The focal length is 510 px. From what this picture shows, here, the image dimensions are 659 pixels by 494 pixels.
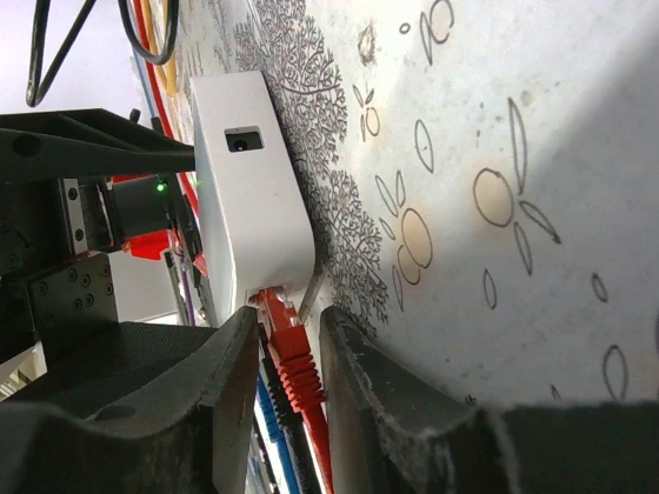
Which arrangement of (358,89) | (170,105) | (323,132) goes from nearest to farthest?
(358,89) → (323,132) → (170,105)

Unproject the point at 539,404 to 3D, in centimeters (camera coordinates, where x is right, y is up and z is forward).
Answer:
(2.9, -2.2, 7.3)

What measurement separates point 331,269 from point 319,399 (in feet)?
0.12

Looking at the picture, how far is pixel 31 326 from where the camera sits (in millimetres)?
210

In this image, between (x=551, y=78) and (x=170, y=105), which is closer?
(x=551, y=78)

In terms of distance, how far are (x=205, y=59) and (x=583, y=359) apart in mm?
224

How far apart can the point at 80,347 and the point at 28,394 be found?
41 millimetres

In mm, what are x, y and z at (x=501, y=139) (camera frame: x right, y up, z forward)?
(22, 14, 69)

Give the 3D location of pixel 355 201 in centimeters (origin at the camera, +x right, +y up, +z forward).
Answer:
(0.6, 1.0, 11.7)

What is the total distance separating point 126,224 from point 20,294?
0.34 metres

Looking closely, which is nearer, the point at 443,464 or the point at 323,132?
the point at 443,464

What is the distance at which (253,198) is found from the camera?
13.6cm

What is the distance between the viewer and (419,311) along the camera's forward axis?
3.98 inches

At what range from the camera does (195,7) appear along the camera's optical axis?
231mm

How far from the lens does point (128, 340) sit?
0.24 m

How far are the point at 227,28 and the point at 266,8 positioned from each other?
2.09 inches

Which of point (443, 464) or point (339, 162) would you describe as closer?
point (443, 464)

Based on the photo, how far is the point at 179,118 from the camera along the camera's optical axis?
39.0 cm

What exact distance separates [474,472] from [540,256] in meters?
0.04

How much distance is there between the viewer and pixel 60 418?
3.3 cm

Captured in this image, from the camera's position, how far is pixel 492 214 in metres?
0.07

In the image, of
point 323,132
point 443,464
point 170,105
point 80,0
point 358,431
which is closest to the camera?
point 443,464

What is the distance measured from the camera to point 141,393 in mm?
81
